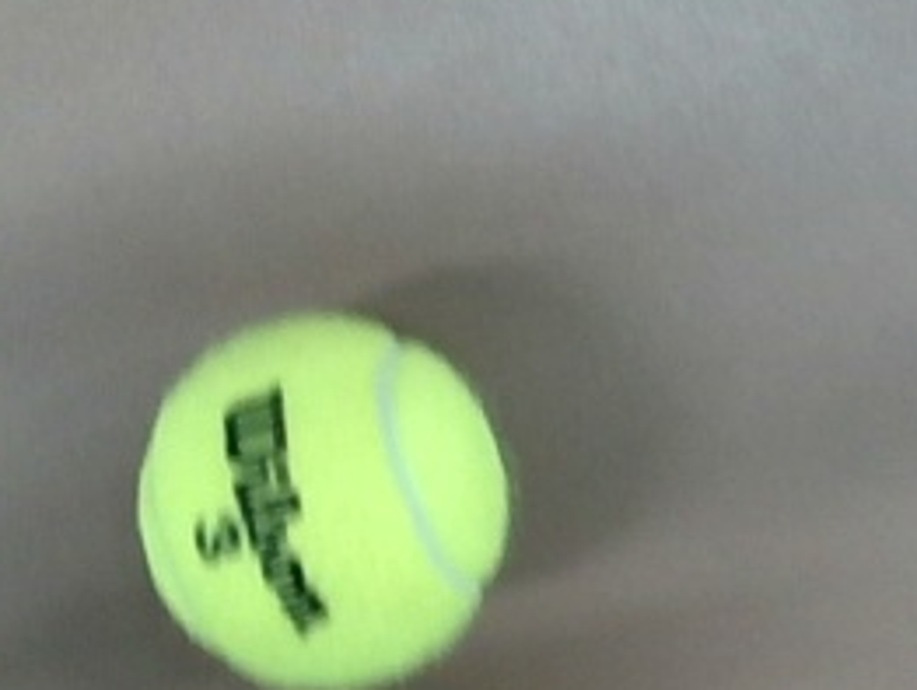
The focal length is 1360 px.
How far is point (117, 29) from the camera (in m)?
0.266
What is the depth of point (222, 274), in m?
0.278
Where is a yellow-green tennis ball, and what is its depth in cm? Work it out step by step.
Location: (320, 478)
Edges: (238, 669), (402, 340)
Apparent size = √((402 − 238)² + (669 − 340)²) = 368 px
Physical size ≈ 6.8 cm
Depth = focal length × physical size ÷ apparent size = 1360 × 6.8 ÷ 368 = 25.1 cm
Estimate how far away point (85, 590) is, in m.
0.293
